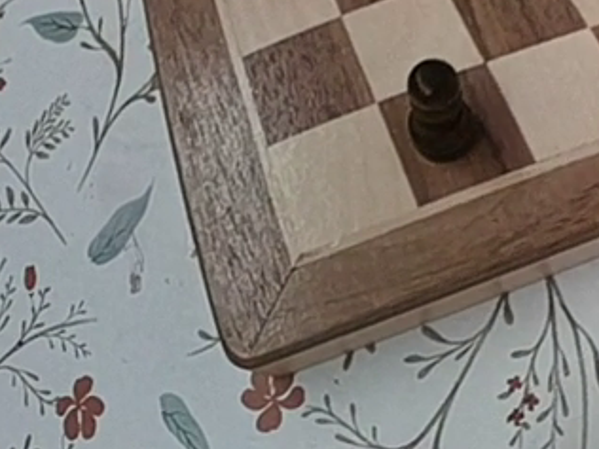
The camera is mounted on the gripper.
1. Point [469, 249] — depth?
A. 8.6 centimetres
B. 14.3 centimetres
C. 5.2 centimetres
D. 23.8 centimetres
B. 14.3 centimetres
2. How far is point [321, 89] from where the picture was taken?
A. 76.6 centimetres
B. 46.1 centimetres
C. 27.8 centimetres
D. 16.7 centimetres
D. 16.7 centimetres
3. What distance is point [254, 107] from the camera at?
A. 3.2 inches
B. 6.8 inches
B. 6.8 inches
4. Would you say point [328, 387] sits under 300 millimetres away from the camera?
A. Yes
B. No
A. Yes
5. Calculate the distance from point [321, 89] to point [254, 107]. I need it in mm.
18 millimetres
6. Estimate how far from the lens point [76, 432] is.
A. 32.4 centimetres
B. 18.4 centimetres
B. 18.4 centimetres
